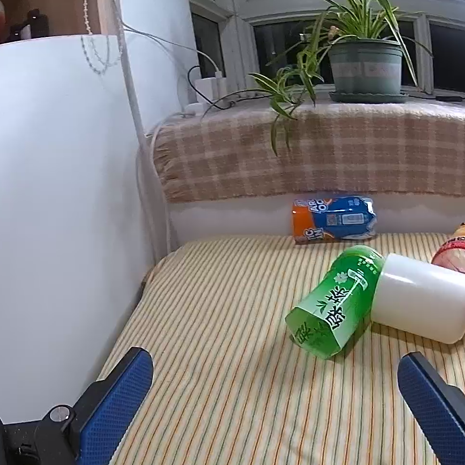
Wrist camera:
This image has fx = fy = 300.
**If the items were listed from top to bottom as they appear in the image, would the white cup seen at (424, 299) come before the potted plant?**
no

**Stretching a string straight from the camera to each, which of the white cup seen at (424, 299) or the potted plant needs less string?**
the white cup

**Suppose the lens faces south horizontally: is the potted plant more to the west or east of the image centre?**
west

**Were the photo printed and hung upside down on a wall, which of the green cup seen at (328, 314) or the potted plant would be seen nearer the ceiling?**
the green cup

**Should someone behind the camera, looking the same way, grab the green cup seen at (328, 314) with their left or right hand if they want to reach across their body?**
left

**Loading items starting from the right side of the image, is the green cup seen at (328, 314) loaded after or before the white cup seen at (424, 299)?**
after

